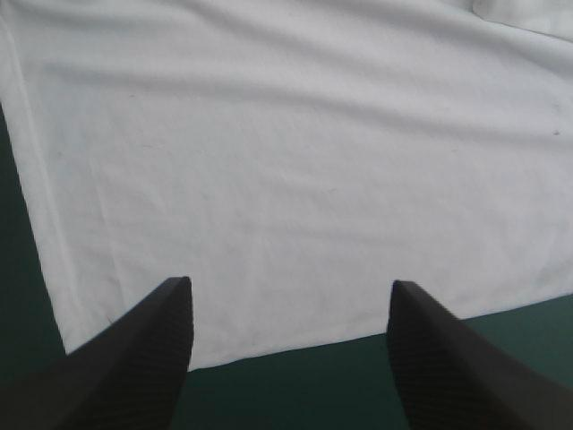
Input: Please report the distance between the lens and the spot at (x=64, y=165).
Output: 30.9 cm
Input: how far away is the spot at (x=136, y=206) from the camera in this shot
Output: 29.8 cm
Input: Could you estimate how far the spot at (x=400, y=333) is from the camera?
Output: 11.0 cm
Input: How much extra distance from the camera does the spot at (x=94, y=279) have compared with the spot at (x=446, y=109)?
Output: 5.3 cm
